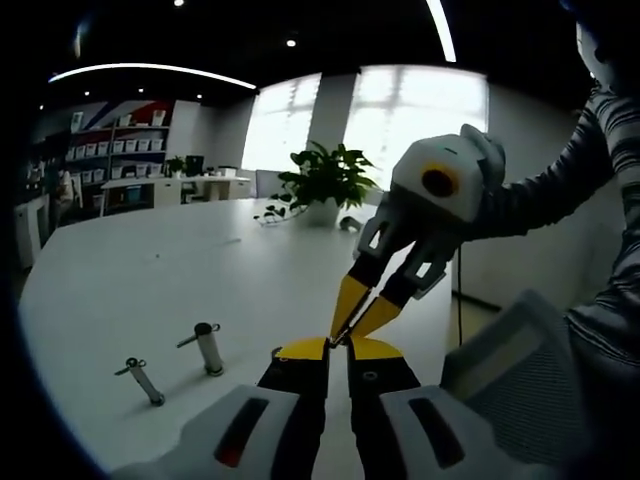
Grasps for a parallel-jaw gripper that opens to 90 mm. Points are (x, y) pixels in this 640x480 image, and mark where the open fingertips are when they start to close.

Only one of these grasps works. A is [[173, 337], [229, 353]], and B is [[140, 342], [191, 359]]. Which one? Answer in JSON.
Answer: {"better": "A", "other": "finger_hits_object"}

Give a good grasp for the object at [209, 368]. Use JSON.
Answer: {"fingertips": [[185, 363], [220, 338]]}

